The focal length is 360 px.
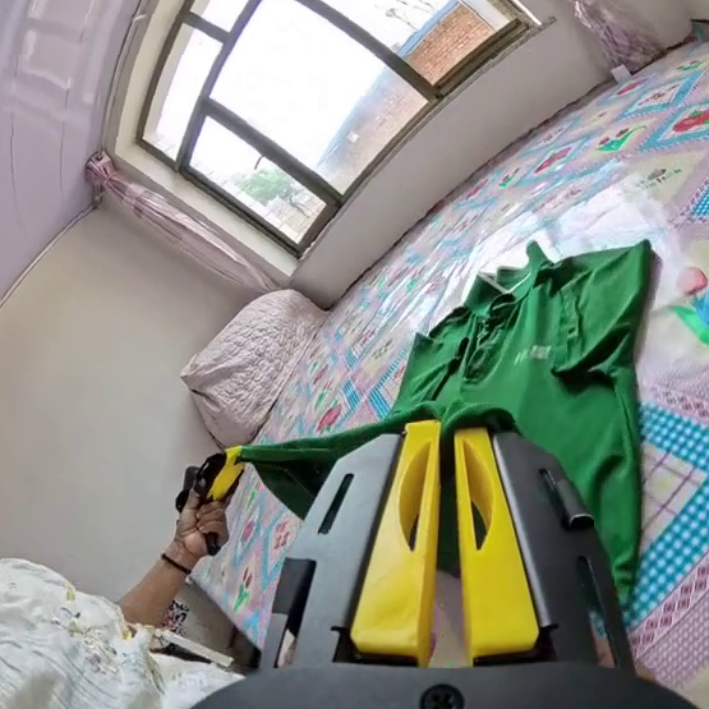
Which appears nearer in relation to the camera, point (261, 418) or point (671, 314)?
point (671, 314)

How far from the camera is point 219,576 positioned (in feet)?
4.651

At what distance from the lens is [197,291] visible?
2869 mm

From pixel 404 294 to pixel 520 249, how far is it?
627mm

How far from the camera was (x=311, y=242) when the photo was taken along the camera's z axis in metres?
2.709

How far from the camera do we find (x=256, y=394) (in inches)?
94.23

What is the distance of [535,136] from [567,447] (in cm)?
176.0

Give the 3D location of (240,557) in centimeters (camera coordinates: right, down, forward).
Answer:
(-48.2, 74.3, 123.7)

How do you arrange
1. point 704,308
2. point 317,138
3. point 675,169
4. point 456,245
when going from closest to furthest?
point 704,308
point 675,169
point 456,245
point 317,138

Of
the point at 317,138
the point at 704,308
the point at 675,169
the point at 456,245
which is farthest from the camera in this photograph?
the point at 317,138

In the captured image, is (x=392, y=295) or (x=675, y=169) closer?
(x=675, y=169)

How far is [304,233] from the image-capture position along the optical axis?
268.5 cm

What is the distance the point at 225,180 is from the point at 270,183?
0.366 m

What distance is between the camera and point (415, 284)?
1.335 metres

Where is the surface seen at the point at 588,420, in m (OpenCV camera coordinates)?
(0.249, 0.065, 0.324)

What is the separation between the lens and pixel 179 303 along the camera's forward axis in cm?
276.8

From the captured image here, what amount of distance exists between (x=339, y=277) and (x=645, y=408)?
99.22 inches

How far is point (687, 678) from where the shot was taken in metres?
0.099

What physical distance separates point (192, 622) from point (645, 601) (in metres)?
3.262

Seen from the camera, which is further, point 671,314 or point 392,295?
point 392,295

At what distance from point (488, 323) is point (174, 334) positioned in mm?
2638

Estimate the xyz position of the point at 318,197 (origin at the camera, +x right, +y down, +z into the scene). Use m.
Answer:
(-0.275, -1.043, 2.362)

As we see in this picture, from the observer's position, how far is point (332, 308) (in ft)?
9.075
